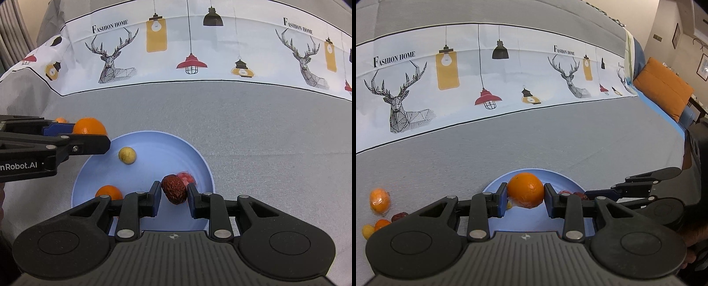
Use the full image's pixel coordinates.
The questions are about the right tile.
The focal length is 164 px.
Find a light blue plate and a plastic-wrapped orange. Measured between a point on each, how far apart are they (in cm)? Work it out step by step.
Light blue plate: at (563, 179), depth ≈ 28.4 cm
Plastic-wrapped orange: at (525, 189), depth ≈ 13.1 cm
Offset in the image plane ≈ 6.8 cm
Depth offset = 28.4 - 13.1 = 15.3 cm
Total distance = sqrt(offset in the image plane^2 + depth offset^2) = sqrt(6.8^2 + 15.3^2) = 16.7 cm
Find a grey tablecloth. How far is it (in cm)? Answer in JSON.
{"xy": [532, 141], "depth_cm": 37.2}
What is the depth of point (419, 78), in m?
0.337
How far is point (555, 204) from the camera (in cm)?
10.3
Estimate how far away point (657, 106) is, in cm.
99.5
